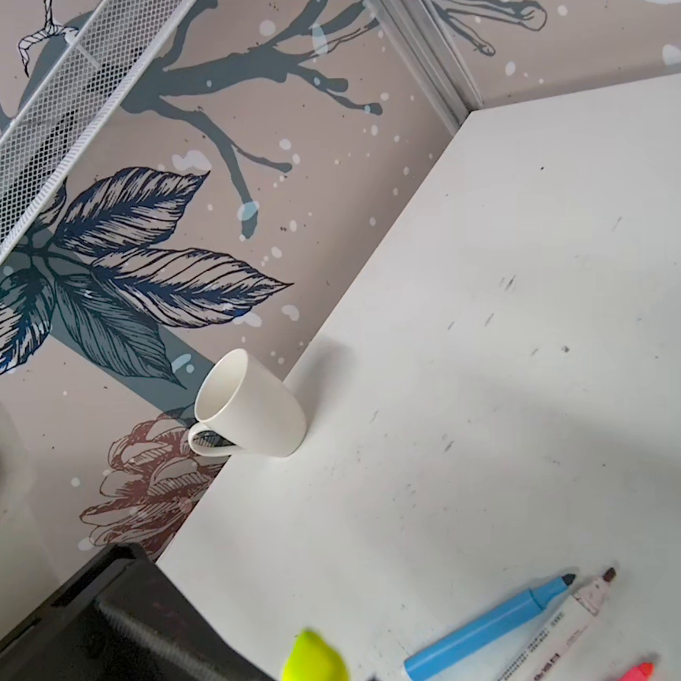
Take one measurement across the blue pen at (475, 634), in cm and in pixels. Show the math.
Real size ≈ 11.8 cm
Edge pixels: (407, 674), (575, 577)
Size in the image = √((575 - 407)² + (674 - 577)²) = 194 px
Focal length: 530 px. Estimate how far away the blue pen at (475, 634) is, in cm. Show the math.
Depth = focal length × real size / size in the image = 530 × 11.8 / 194 = 32.2 cm
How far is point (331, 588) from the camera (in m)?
0.440
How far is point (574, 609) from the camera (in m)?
0.291
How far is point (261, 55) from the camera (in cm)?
60.7
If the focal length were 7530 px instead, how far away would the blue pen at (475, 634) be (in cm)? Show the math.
Depth = focal length × real size / size in the image = 7530 × 11.8 / 194 = 458.0 cm
